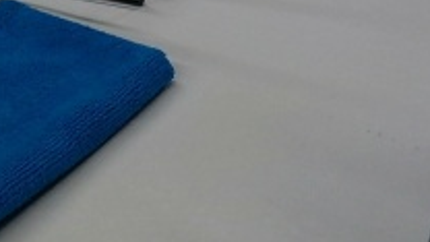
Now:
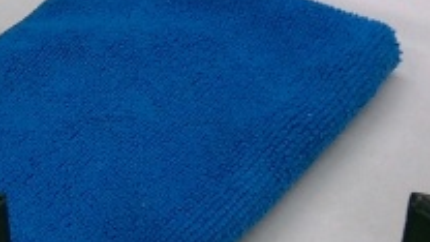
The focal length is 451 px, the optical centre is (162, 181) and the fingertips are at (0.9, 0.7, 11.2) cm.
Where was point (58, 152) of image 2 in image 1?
out of view
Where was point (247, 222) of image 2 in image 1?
[44, 168]
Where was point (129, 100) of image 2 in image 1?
out of view
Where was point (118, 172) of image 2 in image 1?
out of view
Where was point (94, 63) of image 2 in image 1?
out of view
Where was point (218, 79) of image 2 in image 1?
[54, 90]
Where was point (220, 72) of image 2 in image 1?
[57, 85]
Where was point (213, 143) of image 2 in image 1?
[39, 127]
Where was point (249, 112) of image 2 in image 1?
[66, 107]
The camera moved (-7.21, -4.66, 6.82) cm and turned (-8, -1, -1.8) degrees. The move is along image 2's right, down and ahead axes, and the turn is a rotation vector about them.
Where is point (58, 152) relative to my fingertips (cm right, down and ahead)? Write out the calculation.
Same point in image 1: out of view, so can't triangulate
Depth ≈ 16.5 cm
Right of the camera = (x − centre x) × depth / focal length = (58 − 162) × 16.5 / 451 = -3.8 cm
Down from the camera = (y − centre y) × depth / focal length = (152 − 181) × 16.5 / 451 = -1.1 cm
From the fingertips = (right, down, depth) − fingertips = (-3.8, -1.1, 16.5) − (0.9, 0.7, 11.2) = (-4.7, -1.8, 5.3) cm
Between the fingers? no
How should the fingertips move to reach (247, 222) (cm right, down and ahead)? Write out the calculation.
Same point in image 1: (44, 168)
Lens distortion: small
With the camera's turn undone = (44, 168) rotated by (8, 1, 1.8) degrees = (52, 101)
Disparity in x = 52 − 247 = -195 px
Pixels from centre = 52 − 162 = -110 px
Depth = (focal length × move right − pixels from centre × move ahead) / disparity = (451 × (-7.21) − (-110) × 6.82) / (-195) = (-3251.71 − (-750.2)) / (-195) = -2501.51 / (-195) = 12.8 cm
Right of the camera = (x − centre x) × depth / focal length = (247 − 162) × 12.8 / 451 = 2.4 cm
Down from the camera = (y − centre y) × depth / focal length = (222 − 181) × 12.8 / 451 = 1.2 cm
From the fingertips = (right, down, depth) − fingertips = (2.4, 1.2, 12.8) − (0.9, 0.7, 11.2) = (1.5, 0.5, 1.6) cm
Between the fingers? maybe
